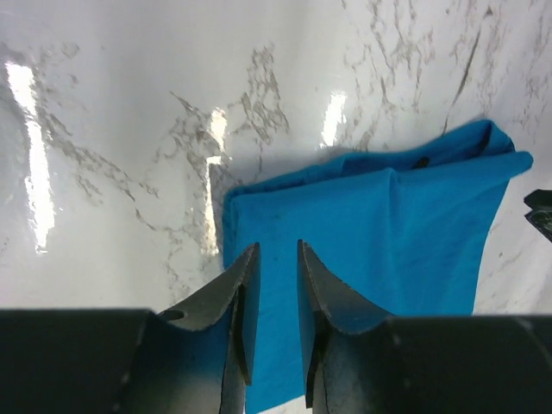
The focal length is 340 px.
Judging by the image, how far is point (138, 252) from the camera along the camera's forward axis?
0.195 metres

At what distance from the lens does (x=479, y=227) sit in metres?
0.289

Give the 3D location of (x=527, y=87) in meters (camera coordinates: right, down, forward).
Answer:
(0.200, -0.099, 0.272)

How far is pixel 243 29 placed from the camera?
163 millimetres

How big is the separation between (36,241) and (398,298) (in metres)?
0.259

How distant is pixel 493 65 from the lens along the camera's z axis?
9.65 inches

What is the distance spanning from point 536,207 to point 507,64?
0.374ft

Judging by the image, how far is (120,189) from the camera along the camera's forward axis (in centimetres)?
17.4

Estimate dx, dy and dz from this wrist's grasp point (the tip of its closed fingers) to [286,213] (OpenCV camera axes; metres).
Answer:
(0.005, -0.016, 0.048)

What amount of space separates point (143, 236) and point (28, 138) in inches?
2.86

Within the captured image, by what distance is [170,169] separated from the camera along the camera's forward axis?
0.180m

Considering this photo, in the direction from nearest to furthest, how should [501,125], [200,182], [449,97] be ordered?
[200,182] → [449,97] → [501,125]

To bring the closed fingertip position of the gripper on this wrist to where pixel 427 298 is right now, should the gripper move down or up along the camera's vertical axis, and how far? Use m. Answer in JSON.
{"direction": "down", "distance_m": 0.064}

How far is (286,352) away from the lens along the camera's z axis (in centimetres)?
25.1

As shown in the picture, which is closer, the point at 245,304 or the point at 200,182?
the point at 245,304

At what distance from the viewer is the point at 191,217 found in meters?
0.199

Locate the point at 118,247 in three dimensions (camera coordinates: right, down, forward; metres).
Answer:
(-0.091, 0.021, 0.188)

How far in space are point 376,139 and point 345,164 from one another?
29 mm

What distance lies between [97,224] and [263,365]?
0.154m

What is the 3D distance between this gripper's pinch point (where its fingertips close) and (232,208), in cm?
5.6

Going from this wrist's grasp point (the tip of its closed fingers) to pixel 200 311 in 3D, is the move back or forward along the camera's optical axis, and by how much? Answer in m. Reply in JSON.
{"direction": "back", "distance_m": 0.073}

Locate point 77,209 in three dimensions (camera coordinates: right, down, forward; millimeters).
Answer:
(-103, 0, 169)

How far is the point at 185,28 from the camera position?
15.3 cm

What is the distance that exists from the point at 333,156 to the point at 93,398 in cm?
20.5

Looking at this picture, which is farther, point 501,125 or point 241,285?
point 501,125

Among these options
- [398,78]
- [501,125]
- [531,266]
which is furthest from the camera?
[531,266]

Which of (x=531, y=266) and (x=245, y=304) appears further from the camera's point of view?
(x=531, y=266)
